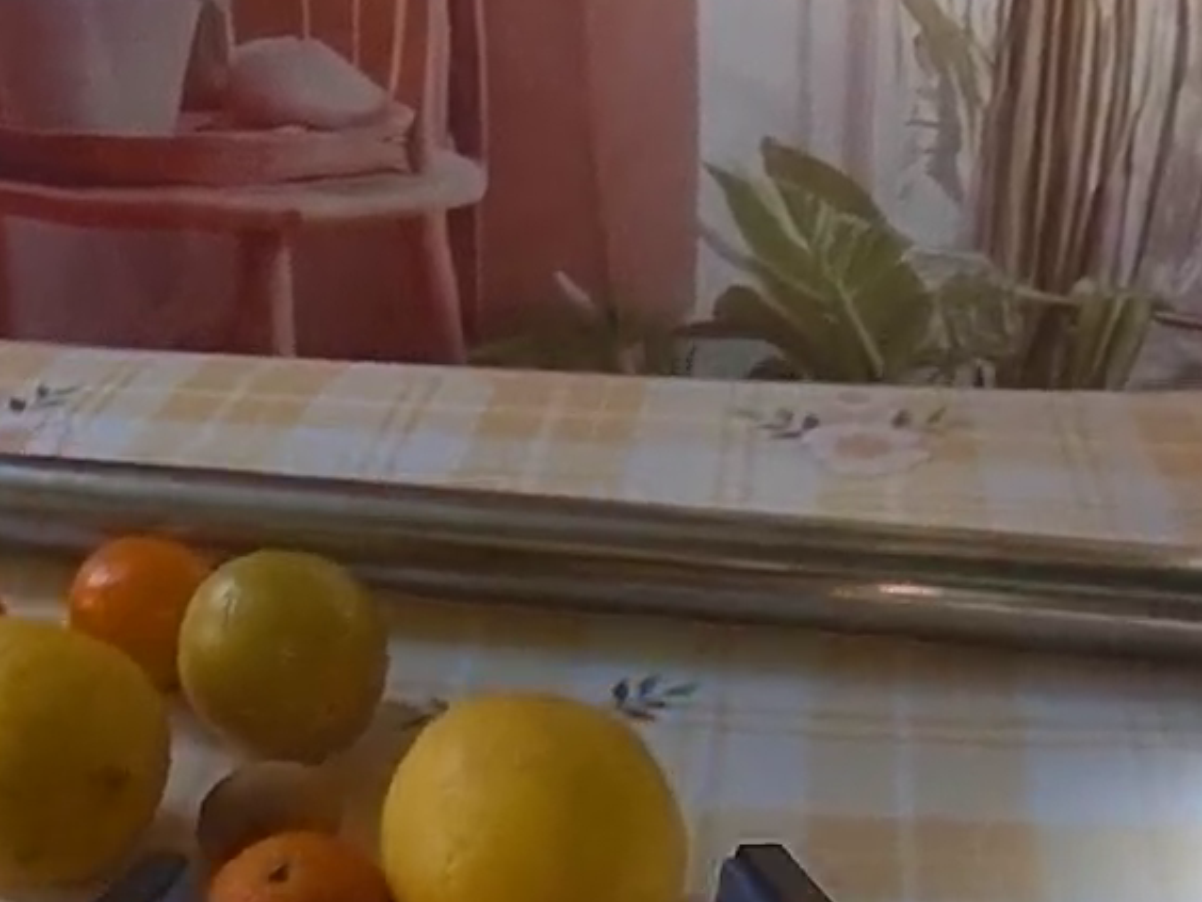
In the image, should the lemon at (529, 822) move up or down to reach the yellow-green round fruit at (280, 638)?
up
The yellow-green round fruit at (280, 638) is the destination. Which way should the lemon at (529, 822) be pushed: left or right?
left
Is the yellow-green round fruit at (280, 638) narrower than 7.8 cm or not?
yes
